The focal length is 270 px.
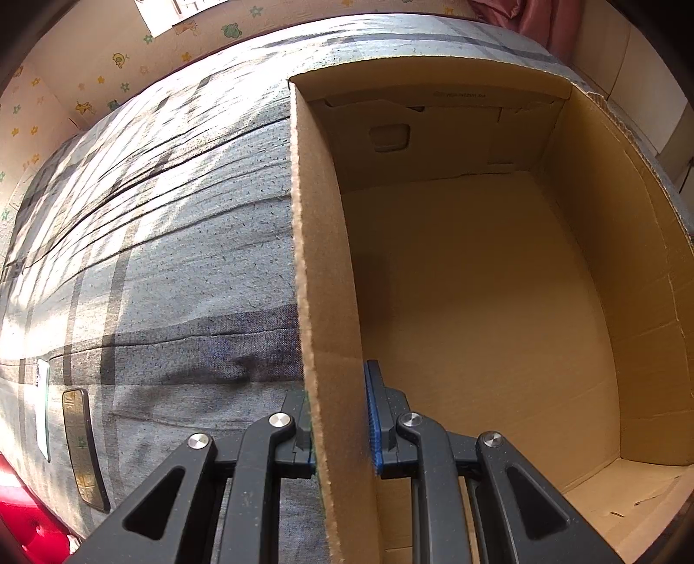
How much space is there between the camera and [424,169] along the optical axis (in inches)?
7.64

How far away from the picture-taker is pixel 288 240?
209mm

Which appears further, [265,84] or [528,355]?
[265,84]

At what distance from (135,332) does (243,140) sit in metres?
0.252

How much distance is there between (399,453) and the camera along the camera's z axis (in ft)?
0.229

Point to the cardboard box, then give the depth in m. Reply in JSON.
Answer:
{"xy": [477, 303], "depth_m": 0.166}

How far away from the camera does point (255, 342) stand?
0.181m

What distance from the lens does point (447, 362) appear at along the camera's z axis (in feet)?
0.520

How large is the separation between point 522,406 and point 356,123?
0.218 metres

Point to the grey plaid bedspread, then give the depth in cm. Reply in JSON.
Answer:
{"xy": [173, 242], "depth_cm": 23.2}

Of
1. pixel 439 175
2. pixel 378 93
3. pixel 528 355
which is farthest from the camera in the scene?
pixel 439 175

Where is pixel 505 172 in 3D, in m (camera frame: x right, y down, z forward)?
(0.153, -0.119, 0.194)

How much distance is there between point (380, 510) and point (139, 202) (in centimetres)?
43.0

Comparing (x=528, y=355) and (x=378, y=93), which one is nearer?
(x=378, y=93)

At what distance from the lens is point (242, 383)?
0.571 feet

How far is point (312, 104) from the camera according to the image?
0.418ft

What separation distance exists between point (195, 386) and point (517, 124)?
32.9 cm

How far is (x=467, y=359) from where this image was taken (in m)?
0.156

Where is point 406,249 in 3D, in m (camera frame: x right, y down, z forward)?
(0.046, -0.036, 0.186)
